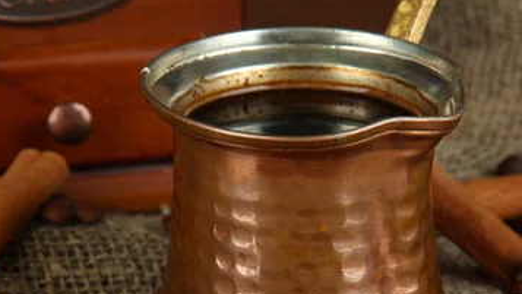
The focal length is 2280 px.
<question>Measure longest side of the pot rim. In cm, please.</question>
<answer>7.7 centimetres</answer>
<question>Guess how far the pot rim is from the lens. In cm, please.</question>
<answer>55.8 centimetres</answer>
